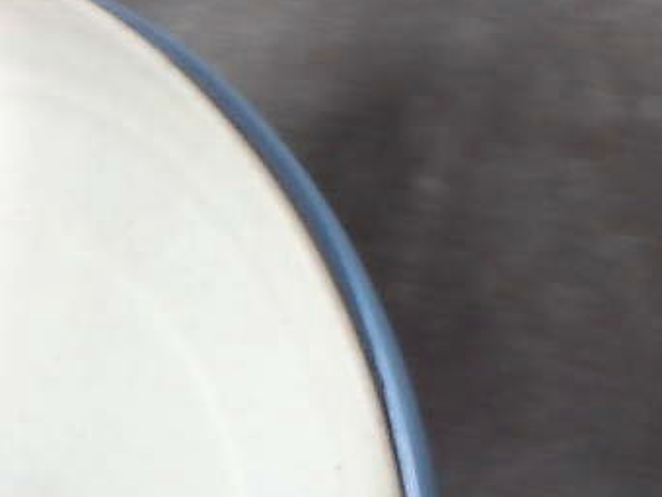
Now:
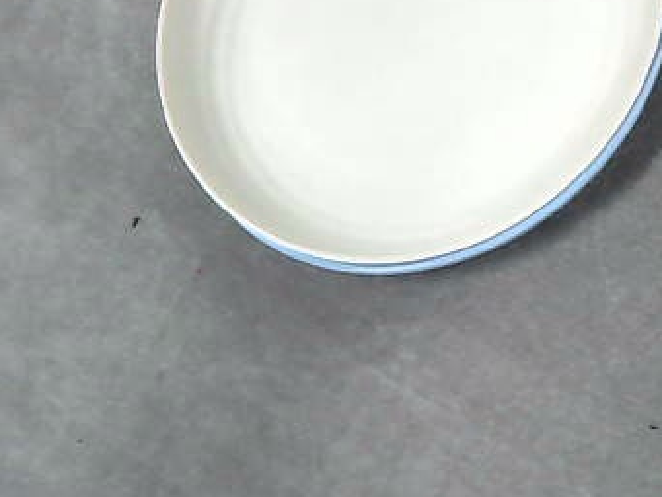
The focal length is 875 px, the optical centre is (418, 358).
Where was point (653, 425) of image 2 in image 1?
out of view
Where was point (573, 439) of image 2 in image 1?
out of view
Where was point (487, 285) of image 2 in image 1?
out of view
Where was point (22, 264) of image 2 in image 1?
out of view
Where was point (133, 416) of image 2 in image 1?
out of view
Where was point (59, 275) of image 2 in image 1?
out of view
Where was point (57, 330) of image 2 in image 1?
out of view
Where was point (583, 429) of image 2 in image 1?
out of view
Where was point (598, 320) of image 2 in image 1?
out of view
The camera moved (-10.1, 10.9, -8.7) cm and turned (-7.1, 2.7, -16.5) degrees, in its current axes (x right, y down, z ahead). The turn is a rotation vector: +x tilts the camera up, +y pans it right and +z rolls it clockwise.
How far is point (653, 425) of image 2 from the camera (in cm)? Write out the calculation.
Same point in image 1: out of view, so can't triangulate
Estimated depth ≈ 30.2 cm
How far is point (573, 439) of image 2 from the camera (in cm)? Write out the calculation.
Same point in image 1: out of view, so can't triangulate
Estimated depth ≈ 31.0 cm
